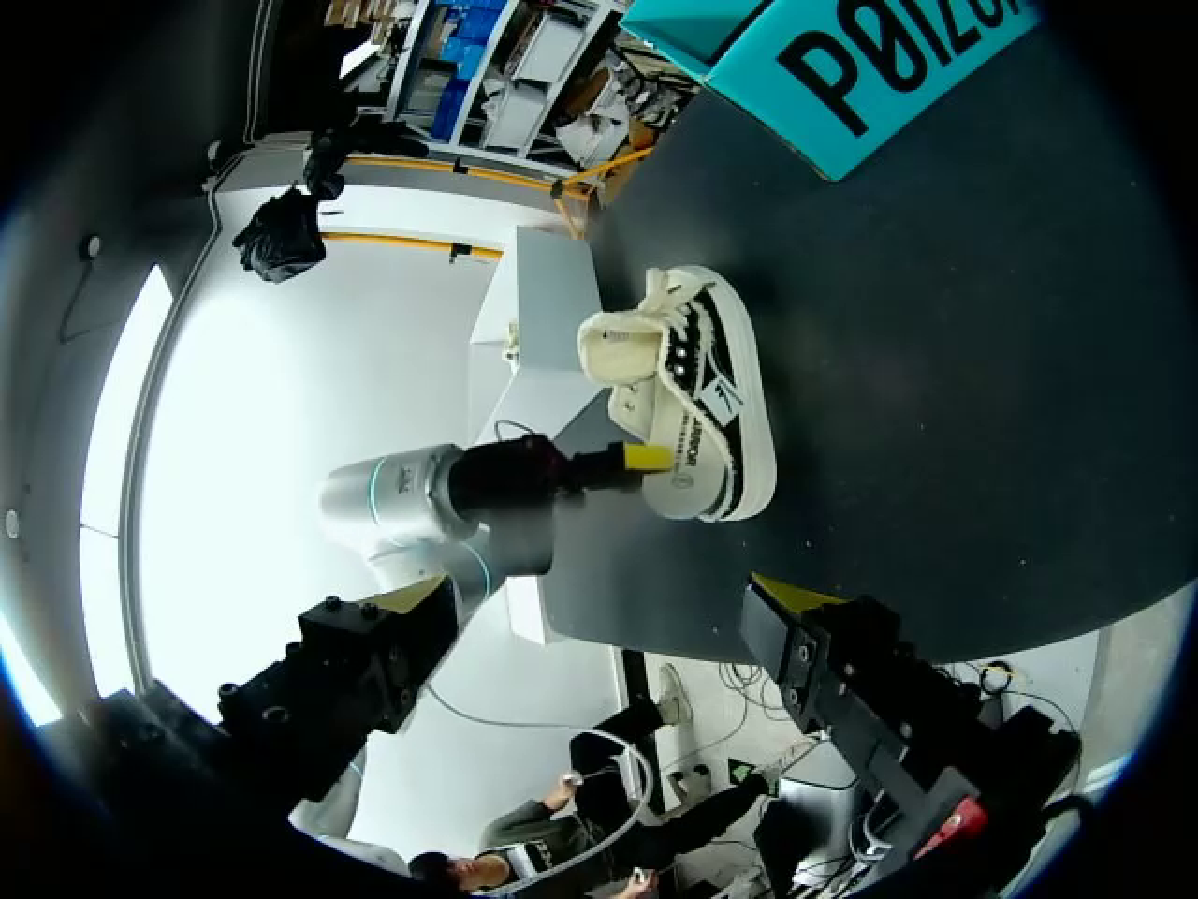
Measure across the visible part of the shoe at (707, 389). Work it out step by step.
Real span ≈ 13.3 cm
Endpoints: (624, 430), (758, 365)
Span in the image = √((758 − 624)² + (430 − 365)²) = 149 px
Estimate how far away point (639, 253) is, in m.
0.505
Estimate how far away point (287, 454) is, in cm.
128.3
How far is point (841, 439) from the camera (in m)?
0.257
